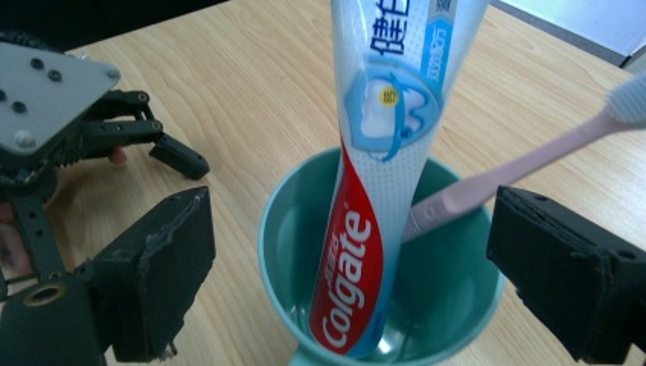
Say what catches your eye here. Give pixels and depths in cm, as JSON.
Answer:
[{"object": "teal cup", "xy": [450, 298], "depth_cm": 14.4}, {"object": "pink toothbrush", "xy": [503, 173], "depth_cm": 11.2}]

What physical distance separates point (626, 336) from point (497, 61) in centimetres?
34.4

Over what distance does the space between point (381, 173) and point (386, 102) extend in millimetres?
22

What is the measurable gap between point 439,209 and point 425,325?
7.1 cm

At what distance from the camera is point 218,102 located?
31.1 cm

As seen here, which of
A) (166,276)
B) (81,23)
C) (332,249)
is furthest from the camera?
(81,23)

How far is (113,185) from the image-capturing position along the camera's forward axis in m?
0.258

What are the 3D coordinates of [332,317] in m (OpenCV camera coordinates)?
(0.004, 0.056, 0.136)

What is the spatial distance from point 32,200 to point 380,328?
0.608ft

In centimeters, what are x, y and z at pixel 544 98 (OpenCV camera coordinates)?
(20.9, -7.9, 30.9)

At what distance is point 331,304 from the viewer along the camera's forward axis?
0.441 feet

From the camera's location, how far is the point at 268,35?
1.232 ft

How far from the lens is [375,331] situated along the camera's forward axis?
0.450 ft

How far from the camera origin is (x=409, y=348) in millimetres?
172

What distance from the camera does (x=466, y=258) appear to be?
134 mm

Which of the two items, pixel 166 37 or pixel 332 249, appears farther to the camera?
pixel 166 37

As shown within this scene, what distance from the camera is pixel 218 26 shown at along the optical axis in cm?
39.1

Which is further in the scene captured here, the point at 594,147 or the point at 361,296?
the point at 594,147
